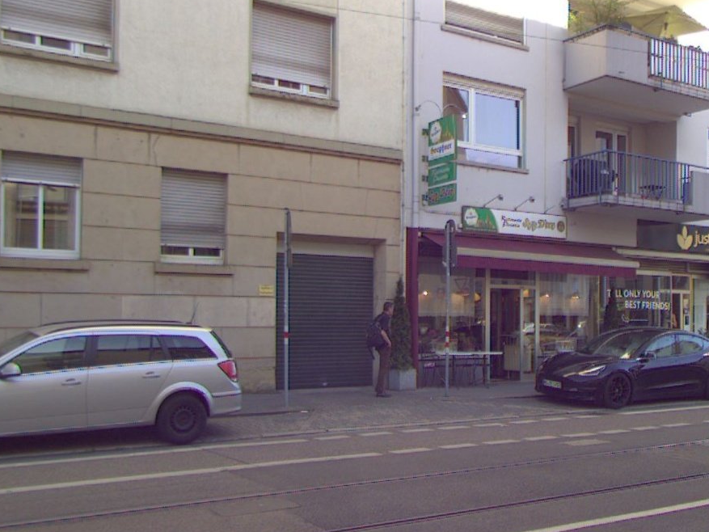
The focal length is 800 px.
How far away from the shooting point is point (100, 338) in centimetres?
1027

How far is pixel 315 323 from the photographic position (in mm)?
16108

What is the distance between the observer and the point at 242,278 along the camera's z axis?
15.1 m

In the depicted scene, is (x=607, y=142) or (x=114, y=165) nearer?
(x=114, y=165)

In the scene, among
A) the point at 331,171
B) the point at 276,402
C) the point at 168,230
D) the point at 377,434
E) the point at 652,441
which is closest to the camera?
the point at 652,441

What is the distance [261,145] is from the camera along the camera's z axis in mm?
15295

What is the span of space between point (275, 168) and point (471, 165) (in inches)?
183

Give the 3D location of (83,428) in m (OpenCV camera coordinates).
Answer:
(-3.55, 2.08, 10.88)

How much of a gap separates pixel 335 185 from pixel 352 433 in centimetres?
664

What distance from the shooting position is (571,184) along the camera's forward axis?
67.2 ft

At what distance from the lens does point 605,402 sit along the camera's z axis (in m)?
14.2

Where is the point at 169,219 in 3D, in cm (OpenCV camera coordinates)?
(-326, -79, 1468)

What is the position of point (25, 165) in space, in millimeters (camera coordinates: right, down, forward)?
(-5295, -1554, 13652)

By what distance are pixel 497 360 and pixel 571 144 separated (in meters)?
5.88

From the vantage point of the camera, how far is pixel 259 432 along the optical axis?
10869 mm

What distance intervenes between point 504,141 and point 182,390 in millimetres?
10749

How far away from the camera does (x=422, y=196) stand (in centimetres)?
1696

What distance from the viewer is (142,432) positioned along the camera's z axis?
10.8 metres

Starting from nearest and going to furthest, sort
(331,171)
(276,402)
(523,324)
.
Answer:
(276,402)
(331,171)
(523,324)

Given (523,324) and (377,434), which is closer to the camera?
(377,434)

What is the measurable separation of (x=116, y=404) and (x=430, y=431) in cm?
401

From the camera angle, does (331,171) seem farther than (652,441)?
Yes

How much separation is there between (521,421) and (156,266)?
22.5 feet
